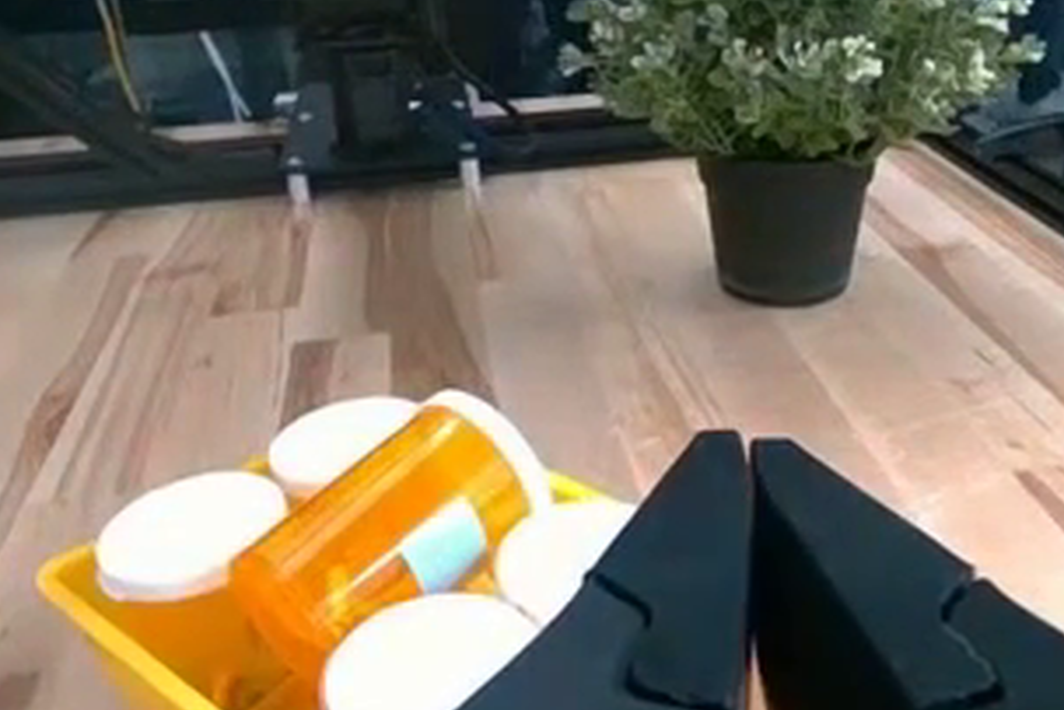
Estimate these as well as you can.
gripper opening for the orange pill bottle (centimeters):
4
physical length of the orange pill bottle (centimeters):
8
